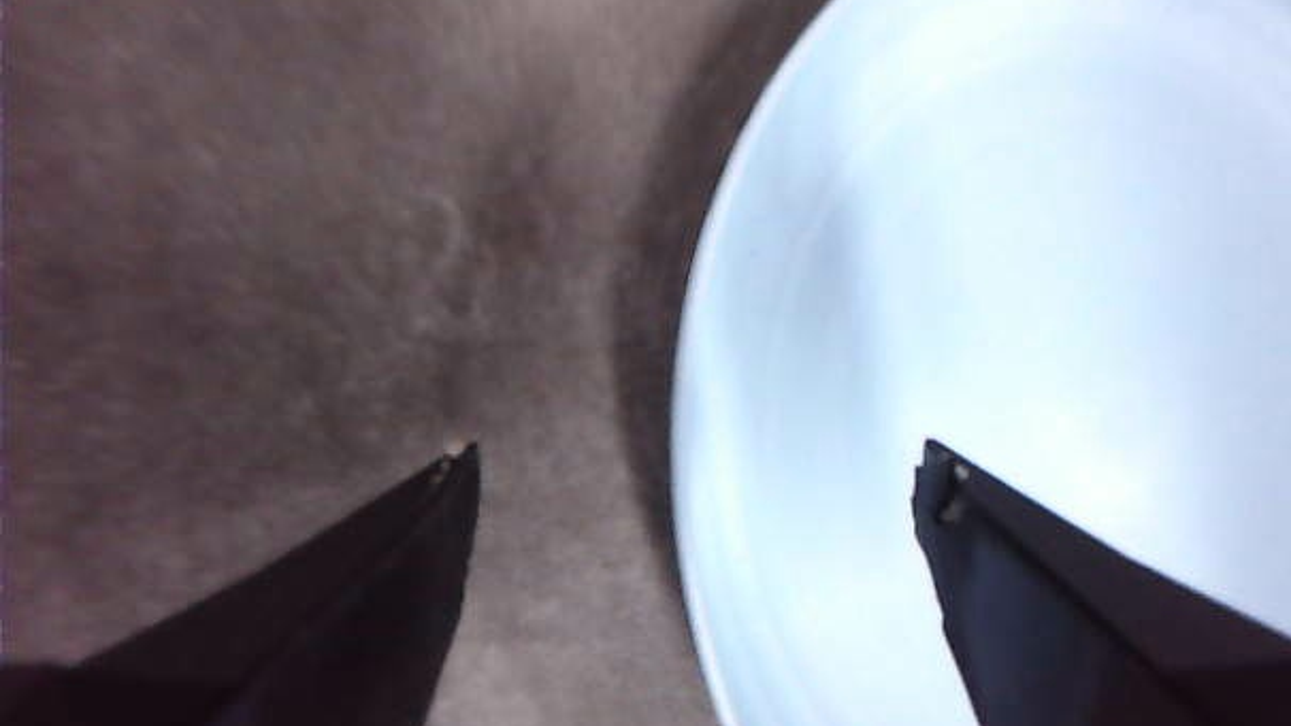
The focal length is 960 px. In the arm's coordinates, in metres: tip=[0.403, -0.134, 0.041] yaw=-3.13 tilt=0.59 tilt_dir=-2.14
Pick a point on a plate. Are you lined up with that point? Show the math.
Plate: pixel (1034, 224)
Going straight down, the gripper lands at: (638, 464)
Offset right in the image ≈ 0.077 m
Offset up in the image ≈ 0.044 m
Image right, in the arm's axes = (cos(yaw), sin(yaw)) = (cos(-3.13), sin(-3.13)) = (-1.000, -0.012)
Image up, in the arm's axes = (-sin(yaw), cos(yaw)) = (0.012, -1.000)
Move = offset right * image right + offset up * image up = 0.077 * (-1.000, -0.012) + 0.044 * (0.012, -1.000) = (-0.076, -0.045) m
Goal = tip + move = (0.403, -0.134) + (-0.076, -0.045) = (0.327, -0.179) m
Distance to move = sqrt((-0.076)^2 + (-0.045)^2) = 0.088 m
Lined up (within 0.02 m)? 0.088 >= 0.02, so no
